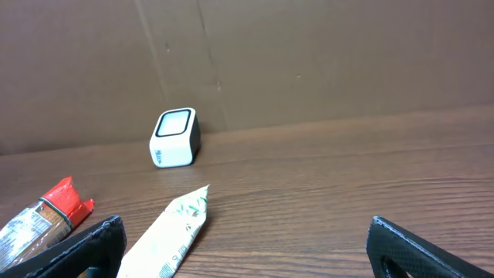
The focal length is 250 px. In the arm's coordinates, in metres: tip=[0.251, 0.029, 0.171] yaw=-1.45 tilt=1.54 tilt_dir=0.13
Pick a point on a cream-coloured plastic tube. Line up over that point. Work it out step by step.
Cream-coloured plastic tube: pixel (153, 259)
Where the gripper would land: below the picture
Offset right in the picture ≈ -0.133 m
Offset up in the picture ≈ 0.120 m
Picture right, in the arm's axes = (cos(yaw), sin(yaw)) = (cos(-1.45), sin(-1.45)) = (0.121, -0.993)
Picture up, in the arm's axes = (-sin(yaw), cos(yaw)) = (0.993, 0.121)
Move = offset right × picture right + offset up × picture up = -0.133 × (0.121, -0.993) + 0.120 × (0.993, 0.121) = (0.103, 0.147) m
Goal = tip + move = (0.251, 0.029) + (0.103, 0.147) = (0.354, 0.176) m
Distance to move = √(0.103² + 0.147²) = 0.179 m
Already lined up (within 0.02 m)? 0.179 ≥ 0.02, so no
